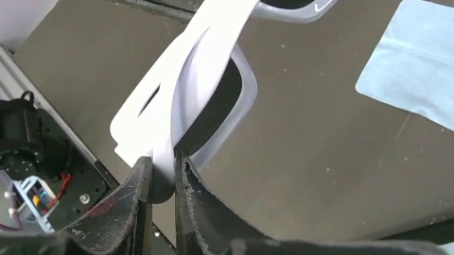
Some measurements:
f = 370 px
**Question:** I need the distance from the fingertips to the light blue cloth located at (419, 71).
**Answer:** 39.0 cm.

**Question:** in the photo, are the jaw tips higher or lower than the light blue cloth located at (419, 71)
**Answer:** Lower.

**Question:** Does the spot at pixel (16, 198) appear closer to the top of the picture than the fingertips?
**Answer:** No.

